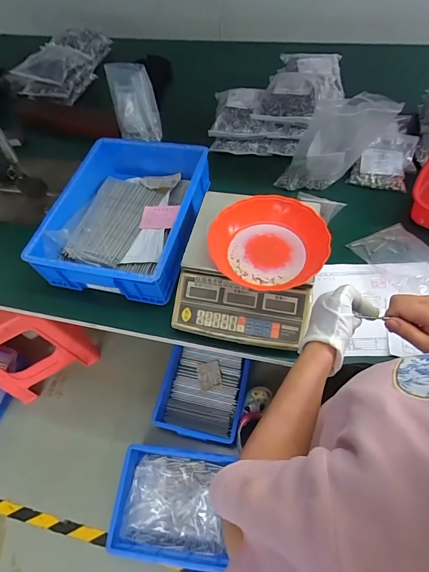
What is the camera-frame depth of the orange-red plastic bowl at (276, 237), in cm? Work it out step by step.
Opposite edges: (207, 243), (331, 243)
True span across the line of sight ≈ 22.9 cm
Span in pixels = 331 − 207 = 124 px
Focal length ≈ 330 px
Depth = focal length × true span ÷ span in pixels = 330 × 22.9 ÷ 124 = 60.9 cm
